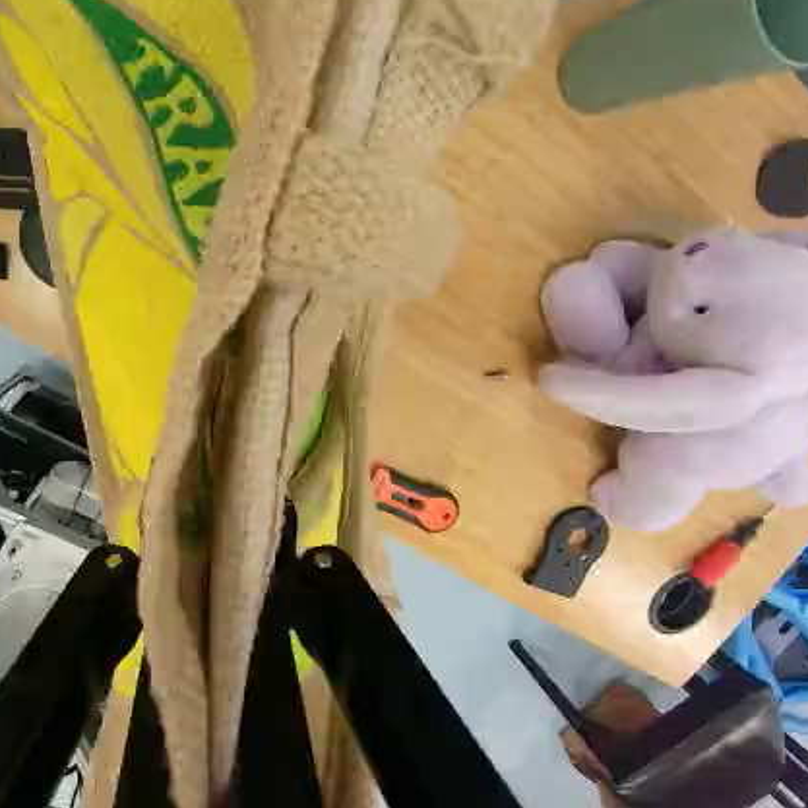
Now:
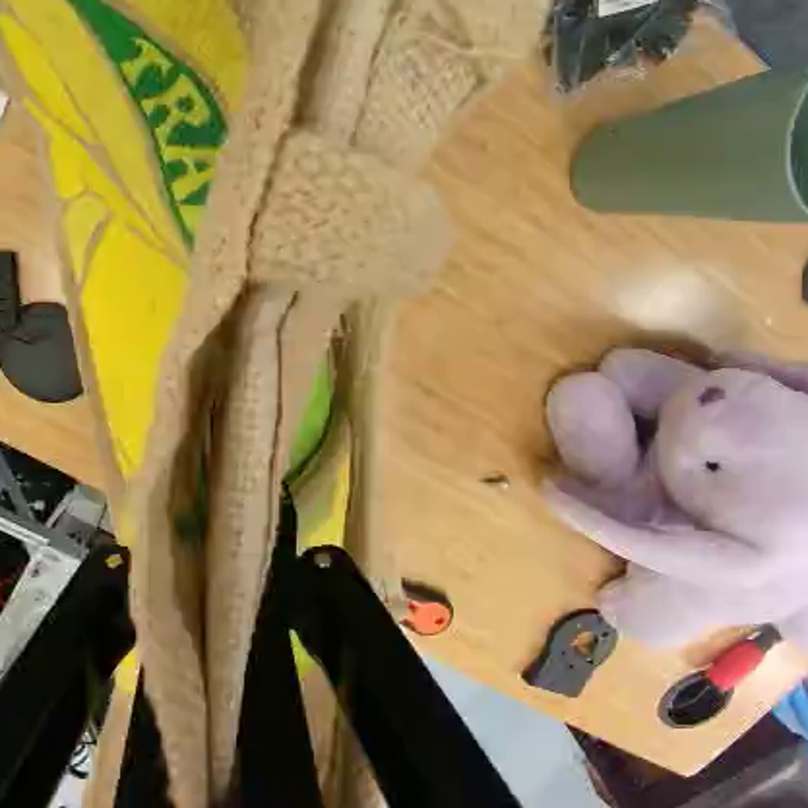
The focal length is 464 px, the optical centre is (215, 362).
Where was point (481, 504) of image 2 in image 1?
[484, 400]
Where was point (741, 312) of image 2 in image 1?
[707, 211]
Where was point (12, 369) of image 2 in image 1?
[35, 256]
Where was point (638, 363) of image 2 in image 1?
[623, 252]
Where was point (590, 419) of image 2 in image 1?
[583, 304]
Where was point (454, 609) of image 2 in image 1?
[459, 505]
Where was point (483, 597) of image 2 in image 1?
[486, 494]
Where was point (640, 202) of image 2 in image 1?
[624, 86]
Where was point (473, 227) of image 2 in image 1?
[476, 123]
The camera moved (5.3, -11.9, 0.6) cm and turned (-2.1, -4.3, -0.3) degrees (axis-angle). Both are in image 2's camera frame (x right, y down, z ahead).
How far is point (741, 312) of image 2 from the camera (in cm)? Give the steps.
Same point in image 1: (707, 211)
Lens distortion: too large to triangulate
Depth ≈ 40.1 cm
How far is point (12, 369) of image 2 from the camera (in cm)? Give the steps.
Same point in image 1: (35, 256)
Lens distortion: small
Corrected for the turn = (35, 256) rotated by (2.1, 4.3, 0.3) degrees = (73, 240)
Disparity in y = 240 - 369 = -129 px
Pixels from centre = 240 - 362 = -122 px
Depth = (focal length · move down - pixels from centre · move ahead) / disparity = (464 · (-11.9) - (-122) · 0.6) / (-129) = (-5521.6 - (-73.2)) / (-129) = -5448.4 / (-129) = 42.2 cm
